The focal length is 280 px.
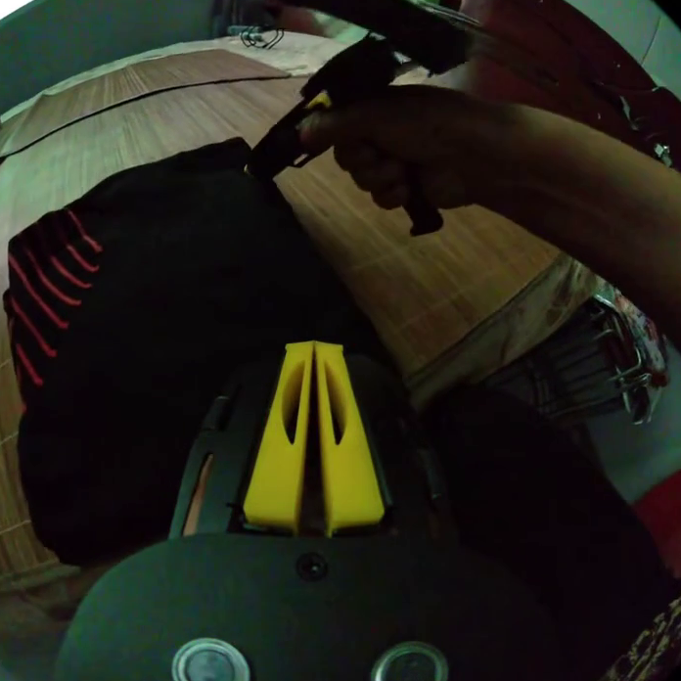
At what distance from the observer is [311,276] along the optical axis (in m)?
0.214

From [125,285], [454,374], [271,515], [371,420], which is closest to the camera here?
[271,515]

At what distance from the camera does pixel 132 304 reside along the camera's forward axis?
176mm

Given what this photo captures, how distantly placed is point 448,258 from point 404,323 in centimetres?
12.9

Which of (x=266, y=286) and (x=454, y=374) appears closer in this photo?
(x=266, y=286)

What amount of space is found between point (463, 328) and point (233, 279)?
231mm

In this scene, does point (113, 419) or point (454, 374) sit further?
point (454, 374)

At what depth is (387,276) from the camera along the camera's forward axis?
288 mm

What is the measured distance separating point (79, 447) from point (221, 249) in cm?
19.3

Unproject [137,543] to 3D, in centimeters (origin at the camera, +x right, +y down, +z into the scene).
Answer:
(-13.7, 14.1, 12.3)

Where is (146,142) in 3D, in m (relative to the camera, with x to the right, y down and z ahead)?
(-0.321, -0.349, 0.323)

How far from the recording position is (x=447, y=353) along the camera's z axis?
259mm

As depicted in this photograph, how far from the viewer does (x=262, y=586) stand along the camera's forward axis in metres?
0.038

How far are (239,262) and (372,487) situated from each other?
198mm

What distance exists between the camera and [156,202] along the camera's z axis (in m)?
0.232

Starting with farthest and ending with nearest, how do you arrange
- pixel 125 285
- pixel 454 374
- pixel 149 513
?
pixel 454 374 > pixel 125 285 > pixel 149 513

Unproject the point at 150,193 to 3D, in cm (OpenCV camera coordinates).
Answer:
(-20.7, -16.9, 23.5)

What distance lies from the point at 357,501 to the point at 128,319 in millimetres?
206

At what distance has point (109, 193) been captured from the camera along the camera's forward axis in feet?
0.723

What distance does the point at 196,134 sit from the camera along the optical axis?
35.4cm

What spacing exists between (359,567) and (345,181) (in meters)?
0.413

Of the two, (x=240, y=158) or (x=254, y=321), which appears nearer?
(x=254, y=321)

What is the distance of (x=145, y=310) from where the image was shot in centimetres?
17.7
